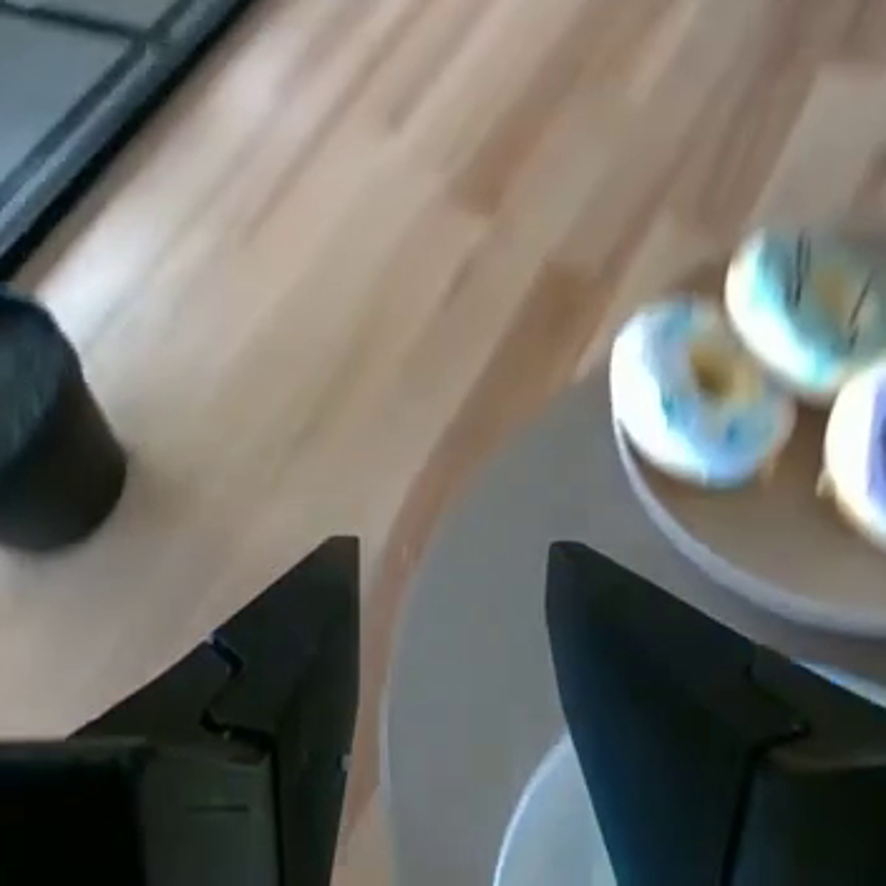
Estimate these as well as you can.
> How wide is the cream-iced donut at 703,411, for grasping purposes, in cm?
8.3 centimeters.
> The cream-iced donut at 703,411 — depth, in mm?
335 millimeters.
